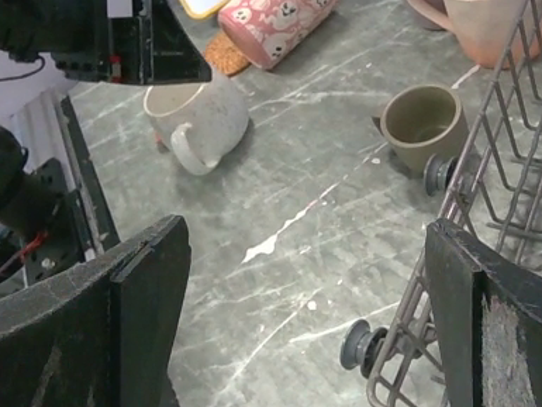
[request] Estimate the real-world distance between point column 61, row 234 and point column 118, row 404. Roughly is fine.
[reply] 595 mm
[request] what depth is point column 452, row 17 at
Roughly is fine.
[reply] 459 mm
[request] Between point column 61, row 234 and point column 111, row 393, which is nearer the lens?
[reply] point column 111, row 393
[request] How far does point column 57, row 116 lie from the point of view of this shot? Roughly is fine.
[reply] 843 mm
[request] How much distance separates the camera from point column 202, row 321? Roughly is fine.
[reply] 501 mm
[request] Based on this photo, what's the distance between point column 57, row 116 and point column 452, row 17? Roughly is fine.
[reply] 610 mm
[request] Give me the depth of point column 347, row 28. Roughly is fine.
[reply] 619 mm
